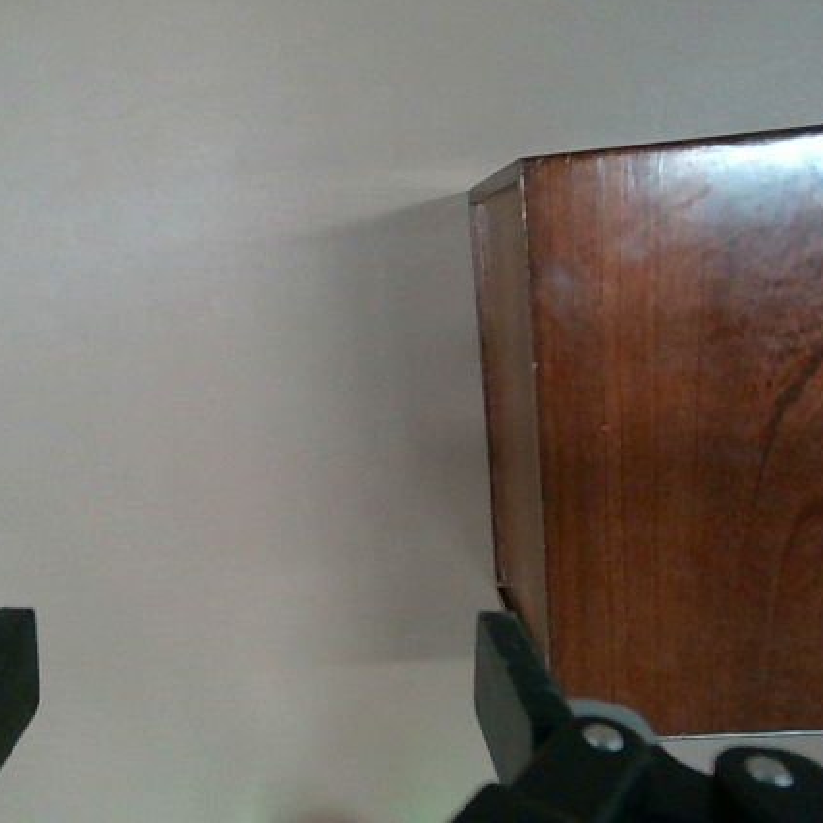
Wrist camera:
Report the distance the box at 723,436 lies ahead of the fingertips along the gripper's heading. Tell me briefly.
Estimated 24.7 centimetres.
Give the two-axis move, ignoring depth, that centers the gripper on the box at 723,436. Tell me briefly.
24.2 centimetres to the right and 0.3 centimetres up.
